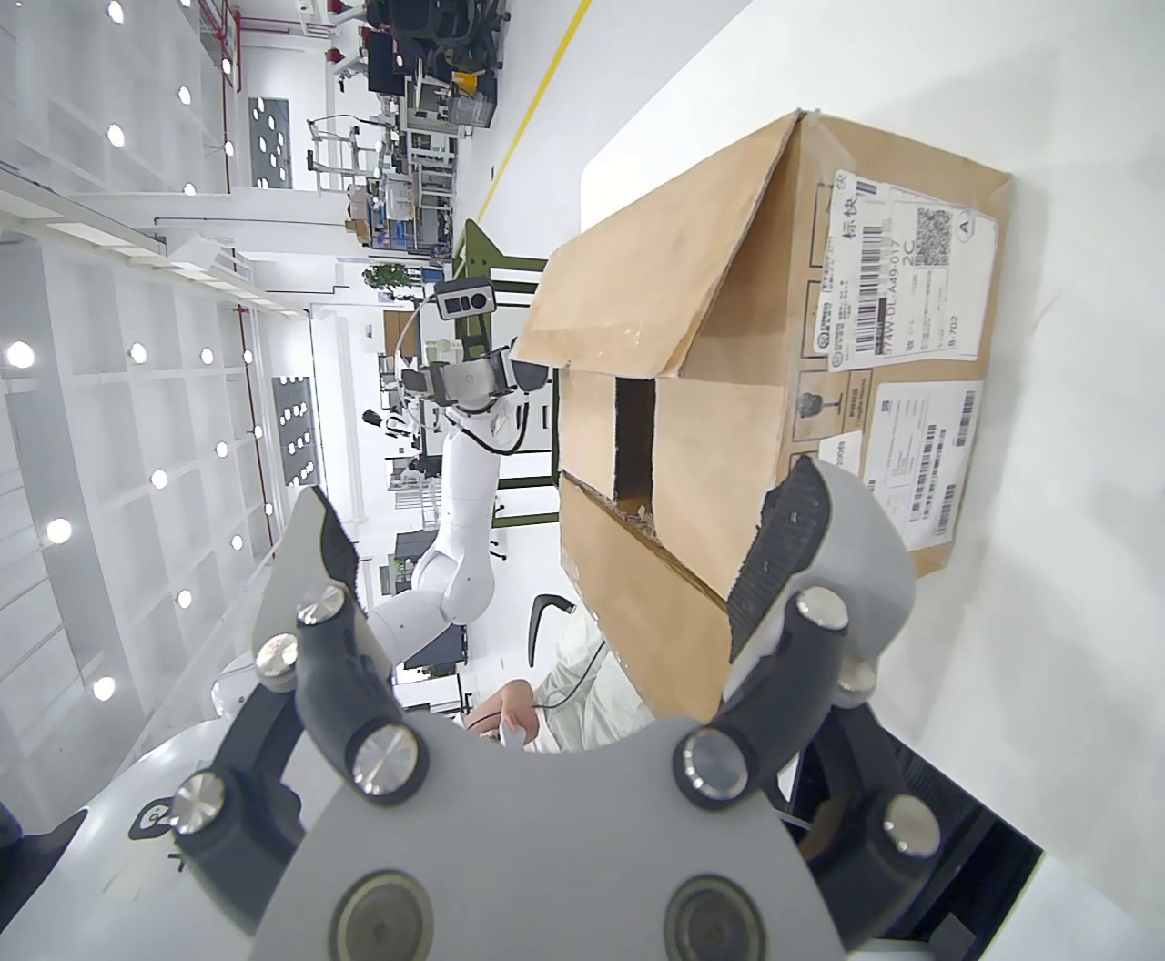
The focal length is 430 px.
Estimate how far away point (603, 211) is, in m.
0.671
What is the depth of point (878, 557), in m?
0.078
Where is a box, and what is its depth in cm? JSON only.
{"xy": [798, 295], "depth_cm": 17.6}
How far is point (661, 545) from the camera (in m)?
0.320
